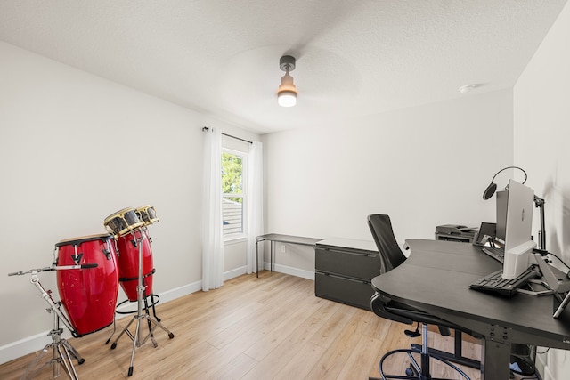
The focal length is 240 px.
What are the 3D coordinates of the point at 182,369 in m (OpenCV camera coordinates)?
(-0.78, 1.37, 1.80)

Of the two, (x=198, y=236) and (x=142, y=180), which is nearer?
(x=142, y=180)

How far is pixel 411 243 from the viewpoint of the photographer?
2061 millimetres

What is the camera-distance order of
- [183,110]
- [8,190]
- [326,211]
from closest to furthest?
[8,190] < [183,110] < [326,211]

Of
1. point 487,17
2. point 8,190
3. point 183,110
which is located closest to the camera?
point 487,17

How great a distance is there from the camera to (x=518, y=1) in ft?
4.76

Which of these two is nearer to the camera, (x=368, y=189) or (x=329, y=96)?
(x=329, y=96)

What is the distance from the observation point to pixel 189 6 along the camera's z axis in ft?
4.95

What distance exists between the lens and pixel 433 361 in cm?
189

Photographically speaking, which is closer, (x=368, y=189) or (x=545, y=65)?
(x=545, y=65)

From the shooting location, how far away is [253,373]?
177 centimetres

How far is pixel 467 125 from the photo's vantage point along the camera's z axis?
2.79m

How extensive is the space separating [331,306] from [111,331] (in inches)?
92.5

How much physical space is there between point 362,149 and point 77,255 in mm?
3319

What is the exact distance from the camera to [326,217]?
12.4 ft

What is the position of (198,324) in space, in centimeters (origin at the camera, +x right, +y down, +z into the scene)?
(-89, 139, 245)

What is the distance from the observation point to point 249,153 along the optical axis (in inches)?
164

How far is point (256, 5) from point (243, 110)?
72.4 inches

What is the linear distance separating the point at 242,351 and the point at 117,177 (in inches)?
85.1

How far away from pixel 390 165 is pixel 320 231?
58.0 inches

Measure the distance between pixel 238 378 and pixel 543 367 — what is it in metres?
2.21

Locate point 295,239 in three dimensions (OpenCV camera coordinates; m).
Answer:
(0.16, 0.80, 3.80)

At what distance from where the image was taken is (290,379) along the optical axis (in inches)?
67.3
